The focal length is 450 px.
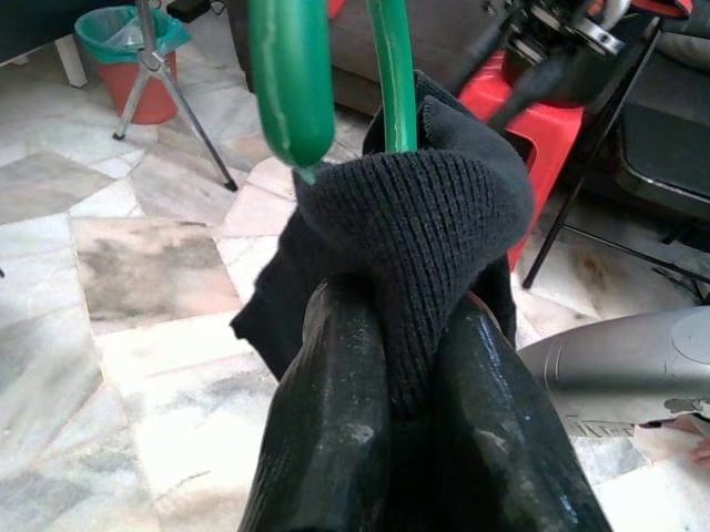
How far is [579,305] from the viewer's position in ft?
3.95

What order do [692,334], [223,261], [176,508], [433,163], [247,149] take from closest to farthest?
[433,163], [692,334], [176,508], [223,261], [247,149]

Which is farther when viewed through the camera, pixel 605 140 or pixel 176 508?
pixel 605 140

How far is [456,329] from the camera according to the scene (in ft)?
0.21

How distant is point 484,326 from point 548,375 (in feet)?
1.21

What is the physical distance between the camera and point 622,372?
1.120 feet

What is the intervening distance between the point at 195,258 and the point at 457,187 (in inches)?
43.91

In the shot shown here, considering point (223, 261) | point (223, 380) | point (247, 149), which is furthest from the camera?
point (247, 149)

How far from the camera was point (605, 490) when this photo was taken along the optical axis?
35.18 inches

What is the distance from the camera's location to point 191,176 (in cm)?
127.1

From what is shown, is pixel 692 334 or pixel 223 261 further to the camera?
pixel 223 261

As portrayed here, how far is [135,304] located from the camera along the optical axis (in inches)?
39.02

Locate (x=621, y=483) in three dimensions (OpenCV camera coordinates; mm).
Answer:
(539, 447, 909)

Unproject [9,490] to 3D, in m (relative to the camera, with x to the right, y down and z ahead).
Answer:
(-0.585, 0.376, 0.746)

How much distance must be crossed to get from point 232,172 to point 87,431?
779mm

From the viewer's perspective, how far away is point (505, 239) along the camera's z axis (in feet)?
0.24

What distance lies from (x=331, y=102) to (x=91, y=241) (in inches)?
46.85

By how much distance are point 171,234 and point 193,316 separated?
25.3cm

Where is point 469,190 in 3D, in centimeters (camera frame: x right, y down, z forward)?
(1.6, -1.1, 6.6)

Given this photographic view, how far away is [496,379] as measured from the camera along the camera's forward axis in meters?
0.06

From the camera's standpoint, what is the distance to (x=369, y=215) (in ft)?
0.21

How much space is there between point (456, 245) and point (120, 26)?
1623 mm

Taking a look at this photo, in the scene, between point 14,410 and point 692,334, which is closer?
point 692,334
